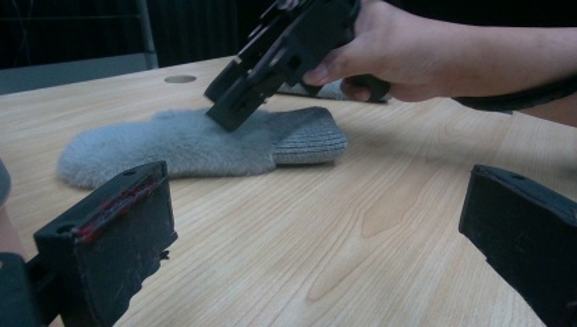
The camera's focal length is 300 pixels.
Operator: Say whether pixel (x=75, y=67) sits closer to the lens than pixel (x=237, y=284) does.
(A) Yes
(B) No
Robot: B
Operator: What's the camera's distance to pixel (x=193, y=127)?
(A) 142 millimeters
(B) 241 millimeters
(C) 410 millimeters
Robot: B
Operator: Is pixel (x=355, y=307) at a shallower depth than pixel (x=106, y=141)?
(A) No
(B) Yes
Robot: B
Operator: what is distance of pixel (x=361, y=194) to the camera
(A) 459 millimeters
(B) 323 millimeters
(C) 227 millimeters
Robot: C
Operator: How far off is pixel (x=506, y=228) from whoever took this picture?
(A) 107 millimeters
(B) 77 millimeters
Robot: B
